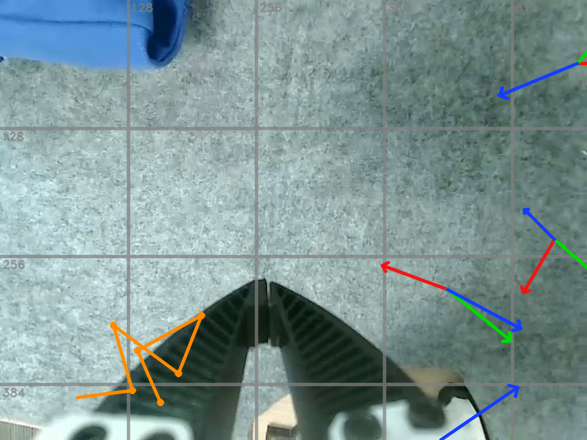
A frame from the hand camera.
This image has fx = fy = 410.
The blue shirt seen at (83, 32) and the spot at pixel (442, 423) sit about 169 millimeters from each other.
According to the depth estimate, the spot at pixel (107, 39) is 154 millimeters from the camera.
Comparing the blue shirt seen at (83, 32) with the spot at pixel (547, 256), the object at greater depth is the spot at pixel (547, 256).
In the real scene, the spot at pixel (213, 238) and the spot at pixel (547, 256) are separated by 177 millimeters, point to point.
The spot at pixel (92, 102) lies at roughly 209 millimeters from the camera.
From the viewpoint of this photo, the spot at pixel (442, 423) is 70 millimeters away.
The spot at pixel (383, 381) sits 80 millimeters from the camera.
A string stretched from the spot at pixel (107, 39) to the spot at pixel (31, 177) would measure 107 millimeters.
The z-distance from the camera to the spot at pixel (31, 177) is 221 millimeters.
